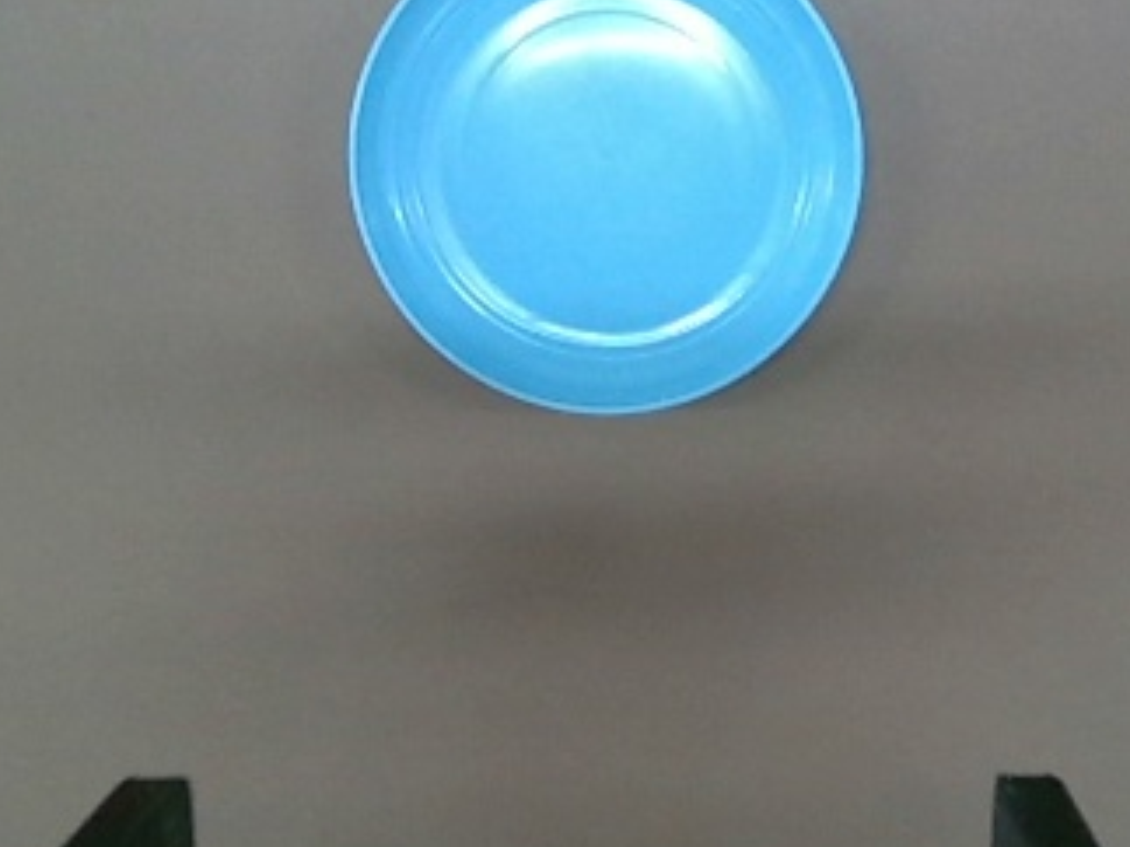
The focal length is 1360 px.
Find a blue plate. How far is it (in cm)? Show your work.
Pixel: (606, 110)
Endpoints: (351, 155), (862, 155)
Size in pixels = 862 - 351 = 511 px
Actual size: about 19.6 cm
Depth = focal length * actual size / size in pixels = 1360 * 19.6 / 511 = 52.2 cm
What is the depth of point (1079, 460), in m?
0.565
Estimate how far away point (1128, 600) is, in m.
0.575
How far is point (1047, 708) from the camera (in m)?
0.582
